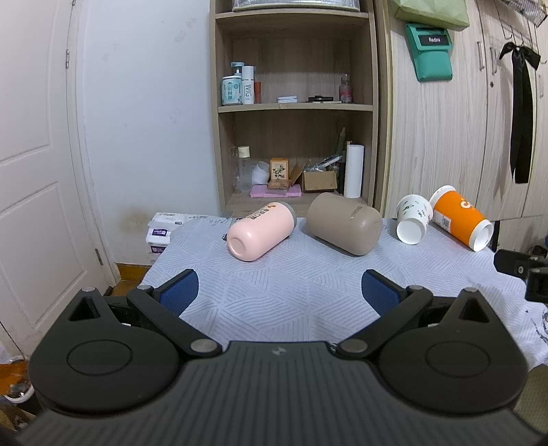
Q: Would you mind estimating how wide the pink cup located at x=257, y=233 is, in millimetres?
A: Something like 58 mm.
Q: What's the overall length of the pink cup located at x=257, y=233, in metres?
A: Estimated 0.119 m.
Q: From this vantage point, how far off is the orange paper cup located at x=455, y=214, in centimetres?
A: Estimated at 38.5 cm.
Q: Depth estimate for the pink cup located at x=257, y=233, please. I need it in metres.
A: Somewhere near 0.351 m.
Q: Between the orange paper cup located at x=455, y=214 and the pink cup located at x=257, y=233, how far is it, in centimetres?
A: Just about 35.6 cm.
